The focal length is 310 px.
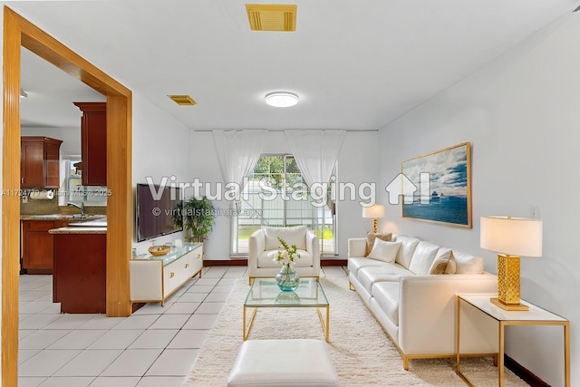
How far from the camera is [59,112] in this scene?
192 inches

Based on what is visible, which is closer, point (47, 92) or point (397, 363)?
point (397, 363)

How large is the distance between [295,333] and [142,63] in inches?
120

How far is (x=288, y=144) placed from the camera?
6.10m

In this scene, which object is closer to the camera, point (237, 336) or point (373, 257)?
point (237, 336)

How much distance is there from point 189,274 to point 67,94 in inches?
116

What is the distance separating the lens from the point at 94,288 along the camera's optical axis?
142 inches

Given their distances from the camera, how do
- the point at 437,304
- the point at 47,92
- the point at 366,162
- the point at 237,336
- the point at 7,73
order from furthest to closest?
the point at 366,162 → the point at 47,92 → the point at 237,336 → the point at 437,304 → the point at 7,73

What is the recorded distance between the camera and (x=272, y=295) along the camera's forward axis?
325 centimetres

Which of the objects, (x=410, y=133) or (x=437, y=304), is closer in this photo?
(x=437, y=304)

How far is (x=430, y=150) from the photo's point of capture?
4.02m

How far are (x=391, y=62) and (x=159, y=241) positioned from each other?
3872 millimetres

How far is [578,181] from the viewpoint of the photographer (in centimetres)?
204

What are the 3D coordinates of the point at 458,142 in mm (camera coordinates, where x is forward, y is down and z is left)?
(3412, -561, -1858)

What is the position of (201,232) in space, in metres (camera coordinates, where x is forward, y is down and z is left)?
(5.61, 0.71, 1.60)

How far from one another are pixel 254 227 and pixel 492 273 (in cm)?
423

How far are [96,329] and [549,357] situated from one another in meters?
4.02

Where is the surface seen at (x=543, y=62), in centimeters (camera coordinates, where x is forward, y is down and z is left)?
(230, -97, -189)

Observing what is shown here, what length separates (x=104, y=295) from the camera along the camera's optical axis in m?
3.62

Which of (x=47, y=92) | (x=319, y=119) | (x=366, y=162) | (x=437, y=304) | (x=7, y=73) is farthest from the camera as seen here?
(x=366, y=162)

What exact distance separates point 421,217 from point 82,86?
459 centimetres

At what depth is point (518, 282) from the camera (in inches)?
85.3

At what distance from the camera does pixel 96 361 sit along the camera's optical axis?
2.63 m
